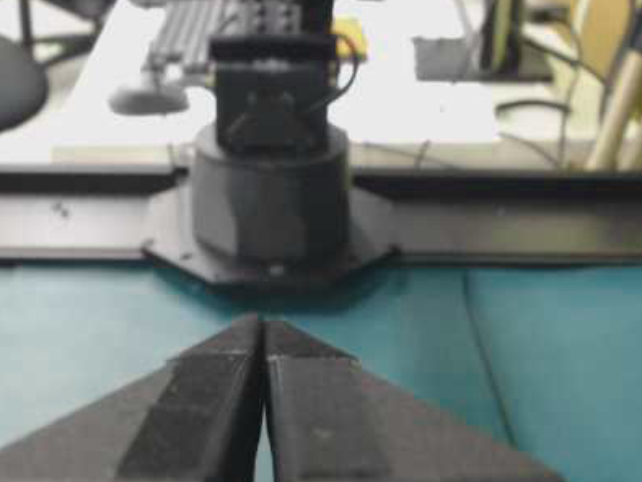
Prompt: how far is the point at 395,357 from the point at 411,67 in real life
Answer in cm.
Response: 71.4

Prompt: What distance is the point at 341,310 from the camera at, in cm?
Response: 71.4

Prompt: Say the depth of the point at 395,357. Answer in cm.
Response: 66.7

Prompt: Say which is more distant from the camera: the point at 411,67 or the point at 181,437.
Response: point at 411,67

Prompt: Could you estimate how far the point at 90,468 is from the camera, in cm?
Response: 9.3

